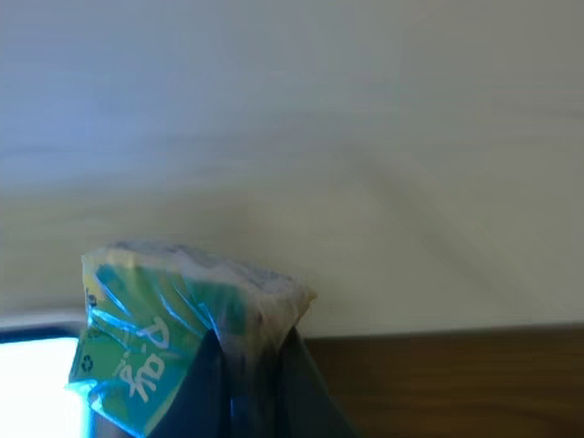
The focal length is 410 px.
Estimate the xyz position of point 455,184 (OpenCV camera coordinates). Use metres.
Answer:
(0.079, -0.017, 0.211)

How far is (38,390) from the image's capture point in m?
0.141

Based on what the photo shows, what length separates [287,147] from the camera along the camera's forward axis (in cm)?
17.9

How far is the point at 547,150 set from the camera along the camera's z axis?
20.9cm

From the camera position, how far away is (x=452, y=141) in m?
0.195

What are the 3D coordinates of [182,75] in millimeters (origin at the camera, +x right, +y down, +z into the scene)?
(-41, -54, 151)

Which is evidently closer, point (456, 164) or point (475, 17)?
point (475, 17)

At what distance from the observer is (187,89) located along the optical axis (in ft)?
0.506

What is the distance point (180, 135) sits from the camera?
0.165 meters

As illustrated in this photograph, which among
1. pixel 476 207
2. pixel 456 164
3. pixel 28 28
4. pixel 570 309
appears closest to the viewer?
pixel 28 28

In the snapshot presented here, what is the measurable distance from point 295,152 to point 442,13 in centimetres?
7.6

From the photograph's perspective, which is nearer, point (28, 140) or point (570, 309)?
point (28, 140)

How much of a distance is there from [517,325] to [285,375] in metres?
0.282

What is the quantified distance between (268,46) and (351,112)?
45mm

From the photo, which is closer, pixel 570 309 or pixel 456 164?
pixel 456 164

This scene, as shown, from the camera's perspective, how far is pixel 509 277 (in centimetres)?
26.4

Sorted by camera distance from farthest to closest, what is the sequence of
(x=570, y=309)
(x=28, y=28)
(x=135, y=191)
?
(x=570, y=309) > (x=135, y=191) > (x=28, y=28)

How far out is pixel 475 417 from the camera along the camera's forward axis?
246 mm

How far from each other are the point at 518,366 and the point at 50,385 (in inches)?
10.59

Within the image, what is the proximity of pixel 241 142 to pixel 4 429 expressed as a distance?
139 mm

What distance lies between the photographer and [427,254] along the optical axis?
23.8 centimetres

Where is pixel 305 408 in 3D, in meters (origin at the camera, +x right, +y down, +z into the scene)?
(0.002, 0.028, 0.061)

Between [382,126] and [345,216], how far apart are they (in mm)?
49
